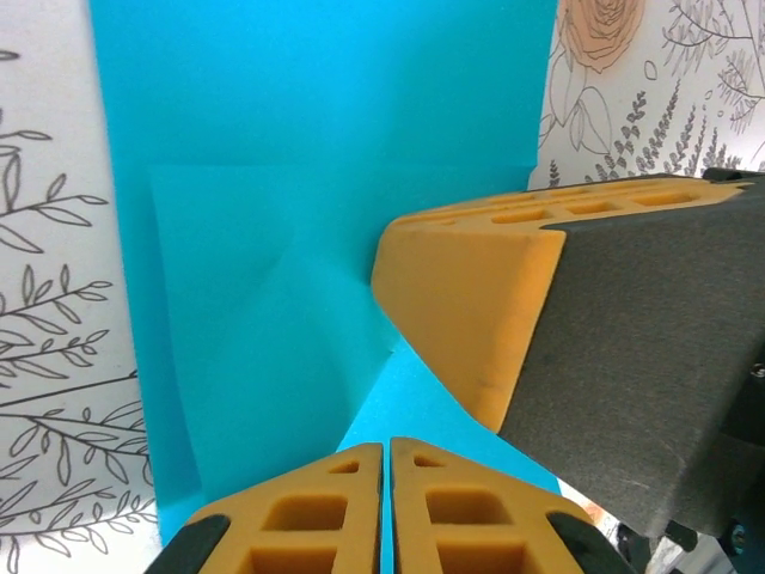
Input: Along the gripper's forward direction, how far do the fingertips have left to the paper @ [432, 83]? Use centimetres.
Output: 3.5
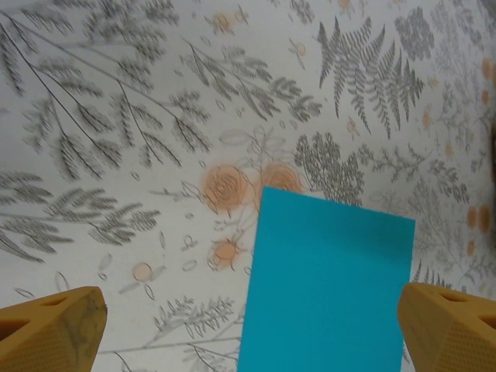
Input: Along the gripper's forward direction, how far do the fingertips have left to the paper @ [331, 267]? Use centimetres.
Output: 11.6
